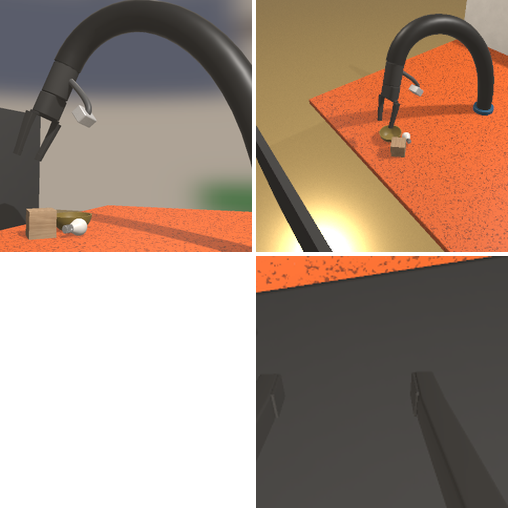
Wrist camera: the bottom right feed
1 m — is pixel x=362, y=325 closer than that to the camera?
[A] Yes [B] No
A
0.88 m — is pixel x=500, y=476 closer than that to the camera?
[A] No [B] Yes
B
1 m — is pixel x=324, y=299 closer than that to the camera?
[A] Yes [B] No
A
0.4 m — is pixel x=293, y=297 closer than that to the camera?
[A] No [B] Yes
A
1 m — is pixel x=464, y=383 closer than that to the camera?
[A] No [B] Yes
B
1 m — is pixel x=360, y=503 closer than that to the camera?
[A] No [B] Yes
B
